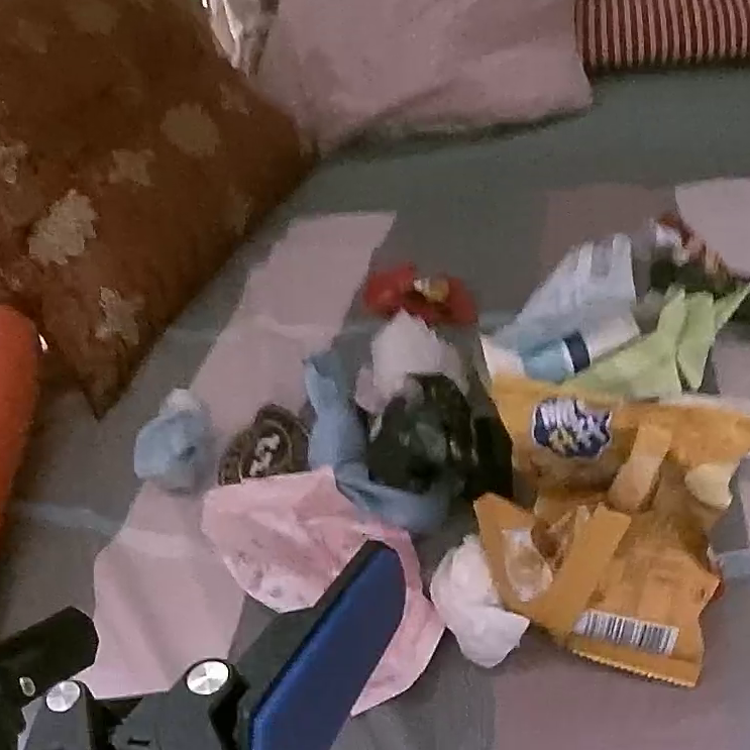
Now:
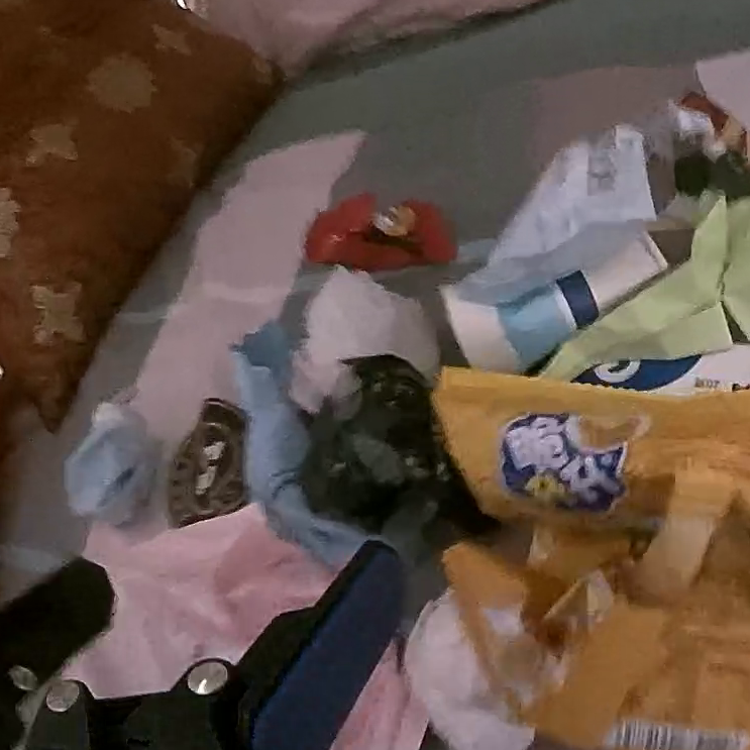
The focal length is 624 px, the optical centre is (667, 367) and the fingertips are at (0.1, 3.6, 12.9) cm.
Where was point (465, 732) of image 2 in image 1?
[477, 622]
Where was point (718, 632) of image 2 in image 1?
[658, 556]
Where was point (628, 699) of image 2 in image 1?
[594, 596]
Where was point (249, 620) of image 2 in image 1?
[320, 542]
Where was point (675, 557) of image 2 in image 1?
[635, 479]
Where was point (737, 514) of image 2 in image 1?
[673, 463]
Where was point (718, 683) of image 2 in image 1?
[656, 589]
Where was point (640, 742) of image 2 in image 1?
[601, 629]
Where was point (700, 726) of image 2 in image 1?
[643, 618]
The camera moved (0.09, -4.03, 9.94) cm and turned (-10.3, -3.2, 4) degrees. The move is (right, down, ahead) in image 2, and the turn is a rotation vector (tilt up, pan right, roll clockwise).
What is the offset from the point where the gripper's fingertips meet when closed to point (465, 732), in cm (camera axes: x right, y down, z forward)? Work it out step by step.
In image 1: (477, 622)
Lens distortion: too large to triangulate
Depth ≈ 15.3 cm
Right of the camera ≈ -5.9 cm
Down from the camera ≈ 10.7 cm
From the fingertips = (right, down, depth) - fingertips = (-5.9, 10.7, 15.3) - (0.1, 3.6, 12.9) = (-6.0, 7.1, 2.4) cm
Between the fingers? no
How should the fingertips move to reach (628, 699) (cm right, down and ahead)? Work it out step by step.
In image 1: (594, 596)
Lens distortion: too large to triangulate
Depth ≈ 14.7 cm
Right of the camera ≈ -1.0 cm
Down from the camera ≈ 8.7 cm
From the fingertips = (right, down, depth) - fingertips = (-1.0, 8.7, 14.7) - (0.1, 3.6, 12.9) = (-1.1, 5.1, 1.8) cm
Between the fingers? no
